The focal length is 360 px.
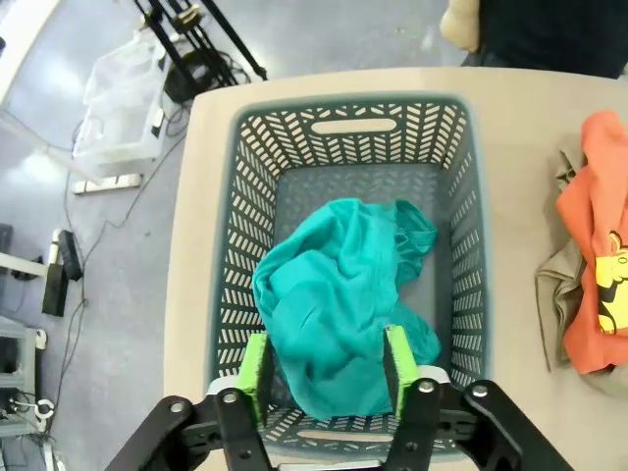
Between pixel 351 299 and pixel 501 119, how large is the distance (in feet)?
1.025

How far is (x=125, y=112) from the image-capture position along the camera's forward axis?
1694 millimetres

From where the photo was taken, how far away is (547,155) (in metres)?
0.370

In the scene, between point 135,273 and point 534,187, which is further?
point 135,273

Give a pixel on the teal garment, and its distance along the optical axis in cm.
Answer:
(339, 293), 27.8 cm

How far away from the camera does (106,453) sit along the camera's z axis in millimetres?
1249

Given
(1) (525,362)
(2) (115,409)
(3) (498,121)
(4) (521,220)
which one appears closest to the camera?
(1) (525,362)

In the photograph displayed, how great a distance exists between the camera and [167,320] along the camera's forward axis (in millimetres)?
422

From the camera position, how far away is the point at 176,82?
1.602m

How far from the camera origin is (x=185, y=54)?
172.2 cm

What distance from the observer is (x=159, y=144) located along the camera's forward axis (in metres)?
1.576

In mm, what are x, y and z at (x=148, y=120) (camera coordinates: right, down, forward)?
(-759, -535, 1478)

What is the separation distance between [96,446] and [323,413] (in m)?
1.668

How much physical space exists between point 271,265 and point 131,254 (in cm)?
139.0

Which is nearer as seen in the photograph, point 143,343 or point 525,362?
point 525,362

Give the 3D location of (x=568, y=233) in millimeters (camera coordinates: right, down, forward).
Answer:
(301, -3, 344)

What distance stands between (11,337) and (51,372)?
0.971 ft

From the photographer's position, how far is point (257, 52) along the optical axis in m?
1.613
